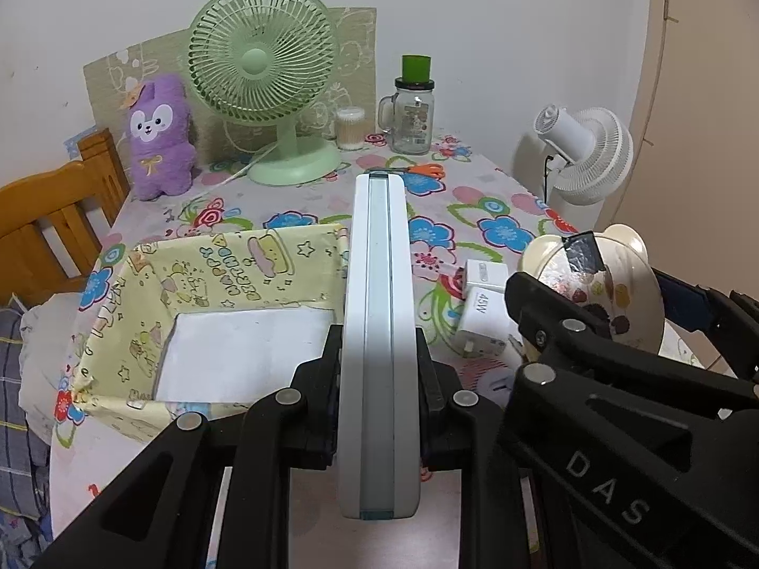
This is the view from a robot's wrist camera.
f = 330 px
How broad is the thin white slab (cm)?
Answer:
2.0 centimetres
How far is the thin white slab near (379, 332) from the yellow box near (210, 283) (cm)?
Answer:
23.2 centimetres
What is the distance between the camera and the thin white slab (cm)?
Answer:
8.8 centimetres
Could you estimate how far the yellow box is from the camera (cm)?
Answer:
26.7 centimetres
